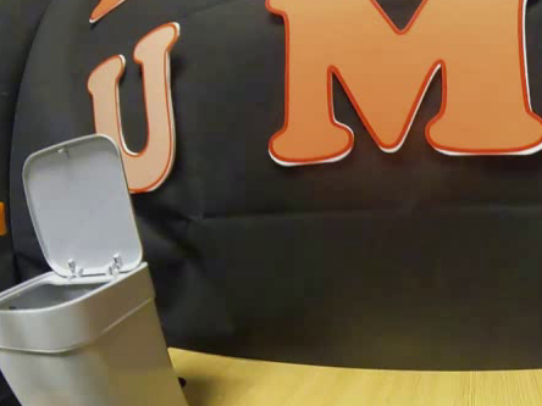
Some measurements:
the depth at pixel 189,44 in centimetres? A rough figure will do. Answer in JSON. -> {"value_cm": 64}
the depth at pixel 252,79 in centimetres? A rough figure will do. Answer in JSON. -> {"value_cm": 58}
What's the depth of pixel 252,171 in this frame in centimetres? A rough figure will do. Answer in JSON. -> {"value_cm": 61}
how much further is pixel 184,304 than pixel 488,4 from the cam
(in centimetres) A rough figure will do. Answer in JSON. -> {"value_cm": 35}
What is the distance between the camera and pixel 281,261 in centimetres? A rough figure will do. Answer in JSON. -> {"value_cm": 62}
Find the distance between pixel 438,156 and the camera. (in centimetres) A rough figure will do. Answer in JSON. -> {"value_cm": 47}
